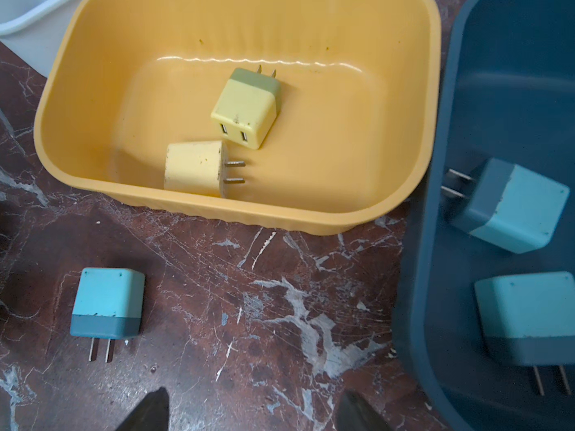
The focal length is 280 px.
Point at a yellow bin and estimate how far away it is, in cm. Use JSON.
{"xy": [147, 60], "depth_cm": 25.2}
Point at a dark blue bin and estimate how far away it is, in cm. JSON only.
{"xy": [547, 96], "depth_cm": 19.8}
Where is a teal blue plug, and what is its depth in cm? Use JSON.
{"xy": [109, 298], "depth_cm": 19.1}
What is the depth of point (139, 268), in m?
0.222
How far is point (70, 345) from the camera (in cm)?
21.6
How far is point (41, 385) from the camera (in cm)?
21.3
